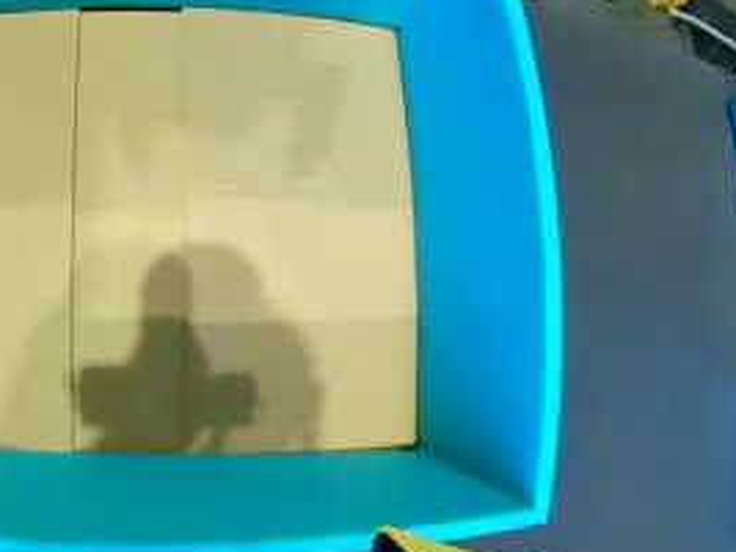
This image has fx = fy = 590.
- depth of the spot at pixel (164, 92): 32.7 centimeters
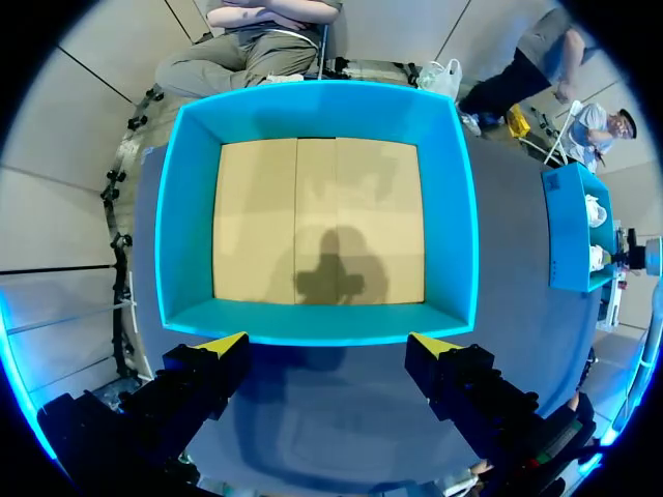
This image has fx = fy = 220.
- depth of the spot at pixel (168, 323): 20.1 centimeters
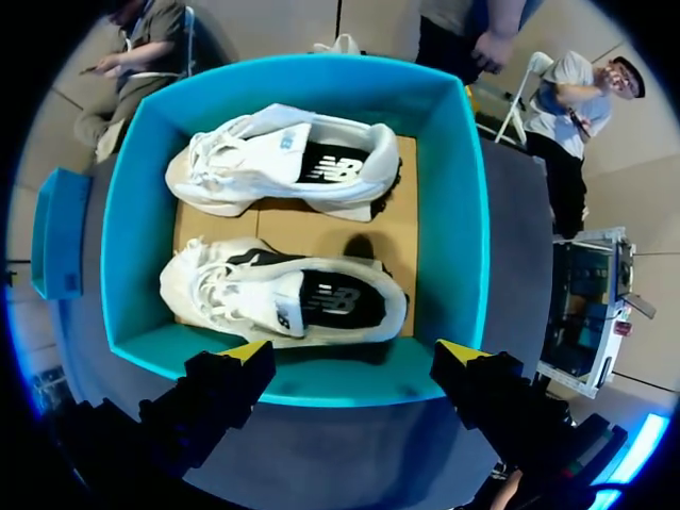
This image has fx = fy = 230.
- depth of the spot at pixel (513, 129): 92.6 centimeters
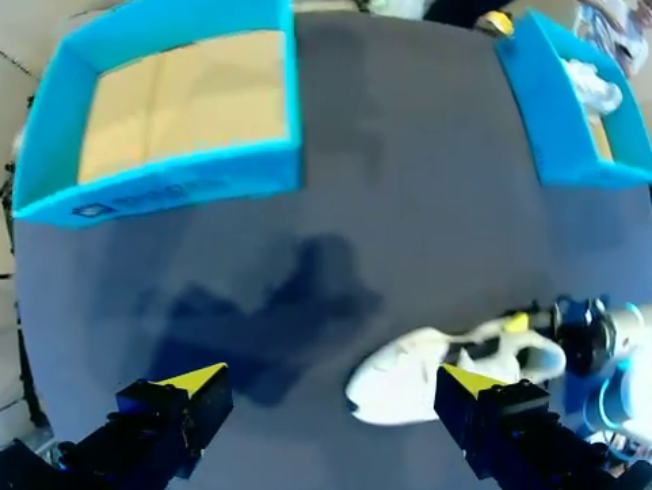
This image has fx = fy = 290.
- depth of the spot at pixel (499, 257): 37.5 centimeters
